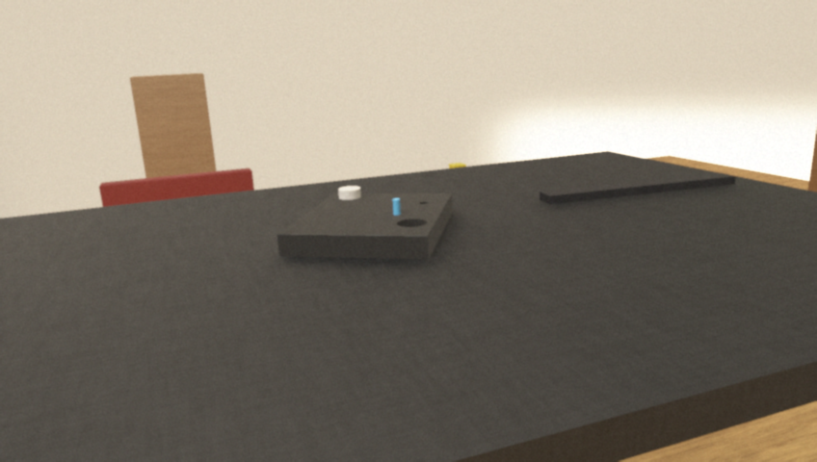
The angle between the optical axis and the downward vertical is 74 degrees.
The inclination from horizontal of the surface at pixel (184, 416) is 0 degrees.
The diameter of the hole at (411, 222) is 29 millimetres.
